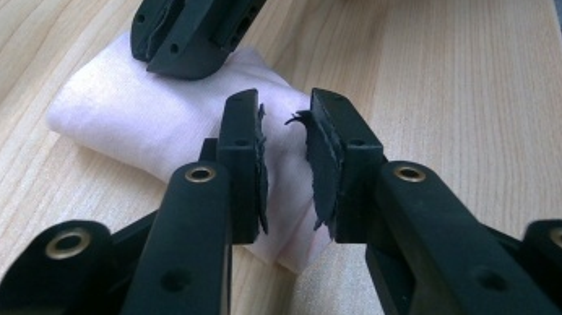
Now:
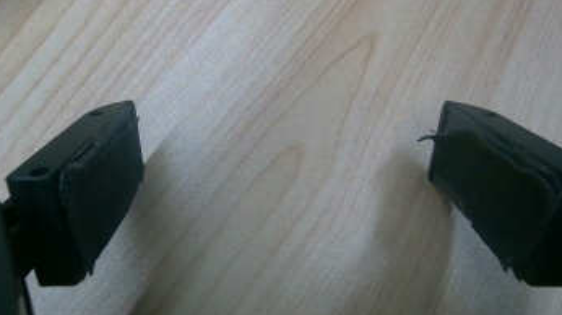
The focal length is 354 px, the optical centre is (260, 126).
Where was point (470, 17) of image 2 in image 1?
out of view
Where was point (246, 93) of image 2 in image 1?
out of view
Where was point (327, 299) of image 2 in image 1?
out of view
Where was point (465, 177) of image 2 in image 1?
on the gripper
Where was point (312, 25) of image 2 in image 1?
out of view
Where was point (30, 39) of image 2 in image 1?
out of view
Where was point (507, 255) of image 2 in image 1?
on the gripper
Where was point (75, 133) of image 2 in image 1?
on the gripper
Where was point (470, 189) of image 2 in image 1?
on the gripper
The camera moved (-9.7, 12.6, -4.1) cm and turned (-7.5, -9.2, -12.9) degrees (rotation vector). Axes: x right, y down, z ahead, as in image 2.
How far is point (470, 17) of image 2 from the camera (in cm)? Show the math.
In image 1: out of view, so can't triangulate
Depth: about 12.4 cm
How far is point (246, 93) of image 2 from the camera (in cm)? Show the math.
In image 1: out of view, so can't triangulate
Depth: about 11.1 cm
